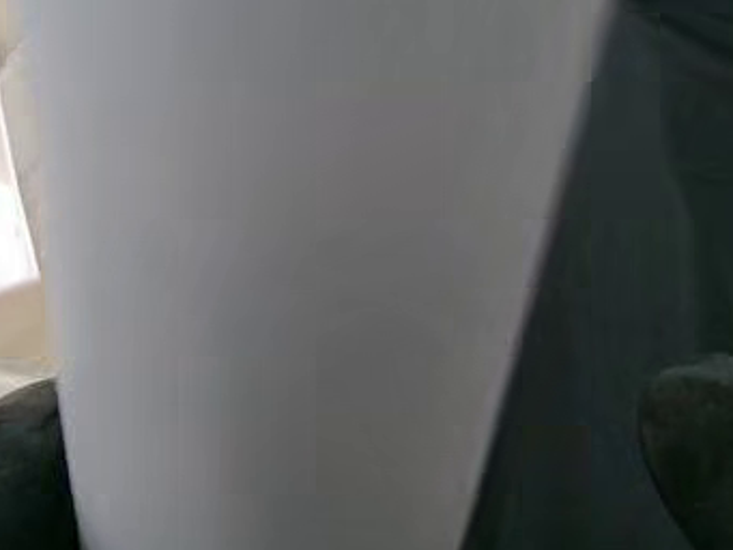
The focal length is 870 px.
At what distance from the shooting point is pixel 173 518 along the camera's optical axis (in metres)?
0.063

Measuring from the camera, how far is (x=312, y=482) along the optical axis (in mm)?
60

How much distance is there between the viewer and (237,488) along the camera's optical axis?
0.060 meters

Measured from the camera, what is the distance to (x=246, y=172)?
5.1cm

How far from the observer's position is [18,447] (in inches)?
2.66

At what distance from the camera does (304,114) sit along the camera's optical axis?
0.172 feet

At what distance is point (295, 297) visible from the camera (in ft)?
0.175

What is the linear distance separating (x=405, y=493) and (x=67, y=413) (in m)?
0.027

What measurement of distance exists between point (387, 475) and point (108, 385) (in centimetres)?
2.1

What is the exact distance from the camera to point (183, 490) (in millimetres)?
61

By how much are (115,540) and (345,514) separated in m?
0.020

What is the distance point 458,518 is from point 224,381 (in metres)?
0.030

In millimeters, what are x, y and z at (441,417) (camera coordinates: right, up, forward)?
(5, -10, 63)

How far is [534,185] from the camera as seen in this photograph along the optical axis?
0.064 meters

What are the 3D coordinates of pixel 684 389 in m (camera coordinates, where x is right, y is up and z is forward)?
(0.034, -0.012, 0.093)

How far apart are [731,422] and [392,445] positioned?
38mm

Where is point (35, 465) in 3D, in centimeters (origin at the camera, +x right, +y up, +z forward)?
(-2.6, -1.5, 6.7)

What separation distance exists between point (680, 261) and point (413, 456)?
309 mm
